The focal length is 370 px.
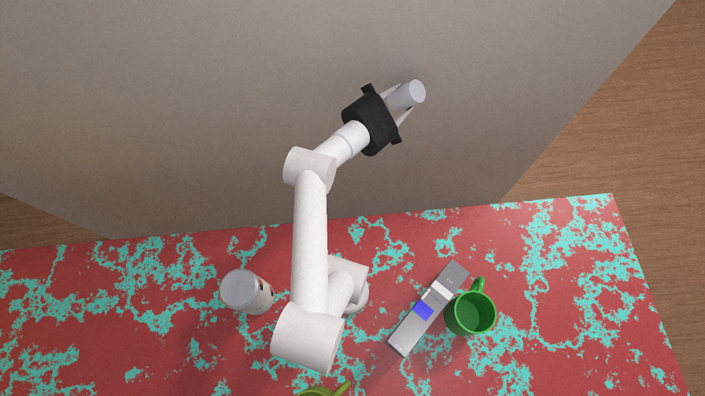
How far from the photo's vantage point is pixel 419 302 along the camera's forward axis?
616 mm

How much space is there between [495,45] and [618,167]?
3.751 ft

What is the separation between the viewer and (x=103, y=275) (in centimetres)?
75.2

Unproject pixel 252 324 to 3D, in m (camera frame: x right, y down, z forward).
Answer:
(-0.190, 0.240, 0.704)

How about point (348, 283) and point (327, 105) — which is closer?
point (348, 283)

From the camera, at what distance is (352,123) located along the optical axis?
23.99 inches

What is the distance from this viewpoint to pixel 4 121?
0.73 m

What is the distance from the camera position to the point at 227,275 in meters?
0.62

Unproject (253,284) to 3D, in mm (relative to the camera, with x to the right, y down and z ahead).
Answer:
(-162, 142, 611)

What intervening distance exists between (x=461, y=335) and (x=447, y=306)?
6.0 centimetres

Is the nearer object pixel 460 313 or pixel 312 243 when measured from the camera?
pixel 312 243

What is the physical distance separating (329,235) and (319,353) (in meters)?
0.39

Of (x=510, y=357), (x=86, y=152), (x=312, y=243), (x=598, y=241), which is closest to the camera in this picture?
(x=312, y=243)

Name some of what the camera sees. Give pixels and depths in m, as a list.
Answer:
- mug (470, 311): 0.693 m
- can (245, 292): 0.606 m
- box (426, 309): 0.612 m
- cylinder (407, 96): 0.682 m

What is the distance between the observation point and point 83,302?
73.3 centimetres

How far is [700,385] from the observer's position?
1.17 meters

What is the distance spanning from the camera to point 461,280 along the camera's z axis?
2.058 feet

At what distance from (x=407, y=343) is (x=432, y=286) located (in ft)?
0.33
